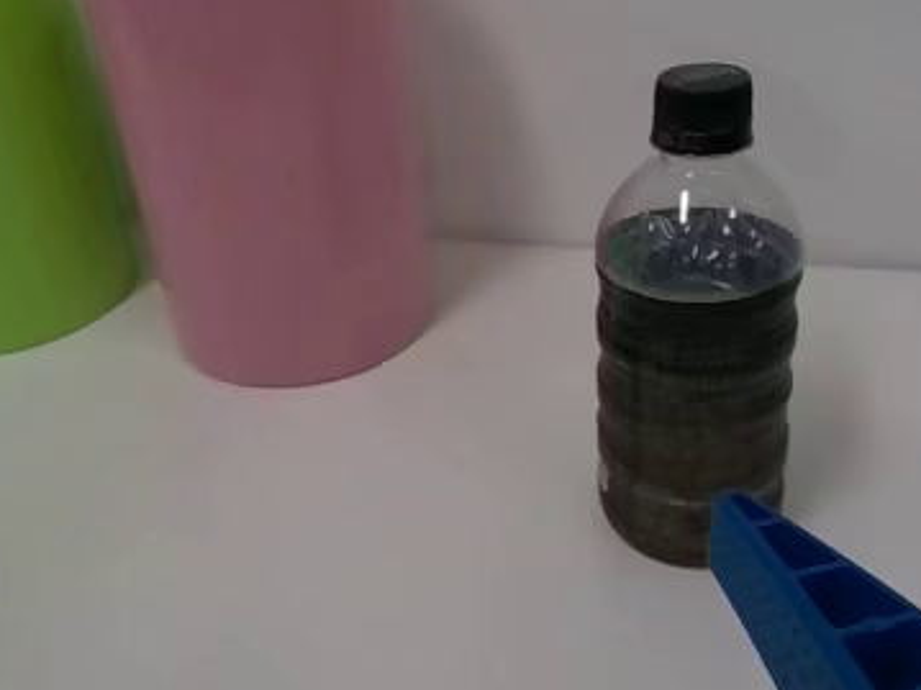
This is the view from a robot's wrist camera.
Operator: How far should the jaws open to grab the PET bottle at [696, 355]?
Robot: Close to 0.066 m.
